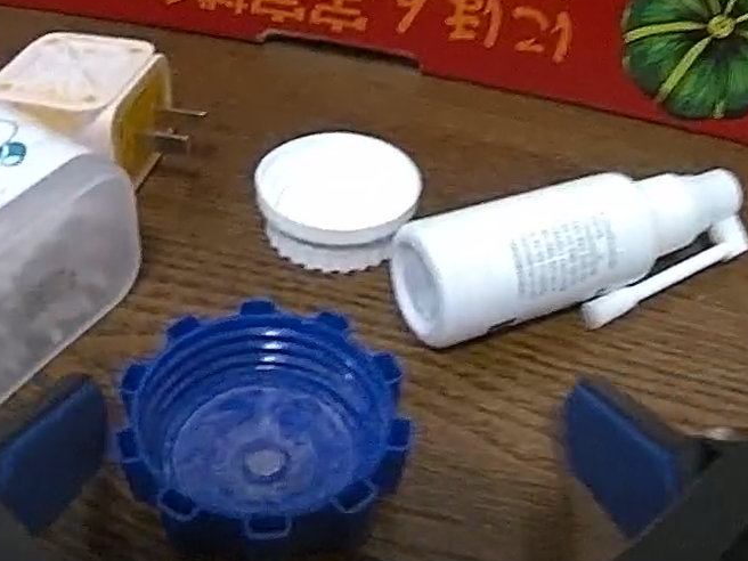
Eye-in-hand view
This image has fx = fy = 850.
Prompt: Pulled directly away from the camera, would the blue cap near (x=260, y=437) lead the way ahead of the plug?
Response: No

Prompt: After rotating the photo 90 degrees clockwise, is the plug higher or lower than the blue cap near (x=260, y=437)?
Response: Higher

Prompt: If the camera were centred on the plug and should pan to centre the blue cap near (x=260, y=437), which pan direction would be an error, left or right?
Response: Left

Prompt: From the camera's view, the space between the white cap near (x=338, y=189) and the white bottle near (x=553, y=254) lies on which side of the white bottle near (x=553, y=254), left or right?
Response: Left

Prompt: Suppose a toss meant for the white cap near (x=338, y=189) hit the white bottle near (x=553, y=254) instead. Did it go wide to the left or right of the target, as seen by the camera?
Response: Right

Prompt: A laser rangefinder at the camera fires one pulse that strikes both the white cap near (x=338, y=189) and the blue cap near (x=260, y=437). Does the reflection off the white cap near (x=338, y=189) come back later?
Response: Yes

